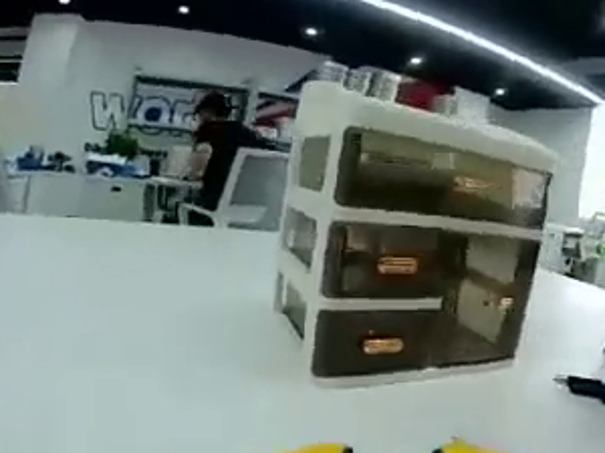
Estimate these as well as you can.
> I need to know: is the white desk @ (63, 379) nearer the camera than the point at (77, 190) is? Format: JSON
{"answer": true}
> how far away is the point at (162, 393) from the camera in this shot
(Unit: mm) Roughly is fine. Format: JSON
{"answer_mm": 294}
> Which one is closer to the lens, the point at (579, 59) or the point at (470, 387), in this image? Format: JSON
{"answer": "point at (470, 387)"}
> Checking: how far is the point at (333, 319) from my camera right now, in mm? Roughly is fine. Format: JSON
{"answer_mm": 327}
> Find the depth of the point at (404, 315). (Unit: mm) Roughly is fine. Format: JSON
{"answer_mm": 342}
